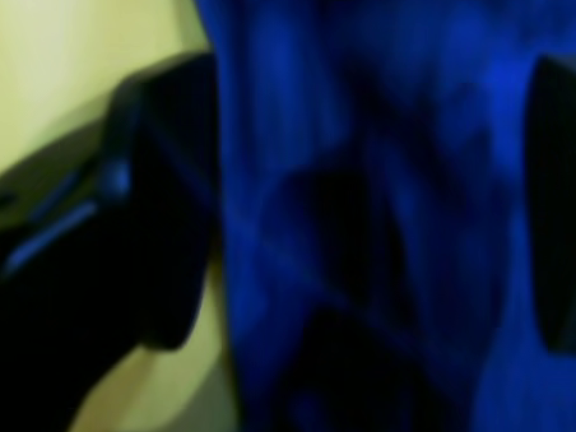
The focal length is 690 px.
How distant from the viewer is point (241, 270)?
0.119 m

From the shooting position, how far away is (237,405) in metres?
0.128

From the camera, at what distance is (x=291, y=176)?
4.66 inches

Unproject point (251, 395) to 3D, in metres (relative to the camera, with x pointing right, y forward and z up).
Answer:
(-0.005, 0.126, -0.031)

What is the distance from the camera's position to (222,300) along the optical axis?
120 mm

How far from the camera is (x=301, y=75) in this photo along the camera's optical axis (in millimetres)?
115

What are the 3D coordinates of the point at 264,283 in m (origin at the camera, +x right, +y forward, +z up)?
(-0.003, 0.120, -0.011)

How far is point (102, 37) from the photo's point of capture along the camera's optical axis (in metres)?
0.112

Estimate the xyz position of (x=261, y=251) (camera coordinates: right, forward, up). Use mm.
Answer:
(-4, 119, -6)

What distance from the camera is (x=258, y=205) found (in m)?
0.118

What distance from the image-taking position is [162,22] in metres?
0.115

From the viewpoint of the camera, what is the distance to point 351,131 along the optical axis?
0.394 ft
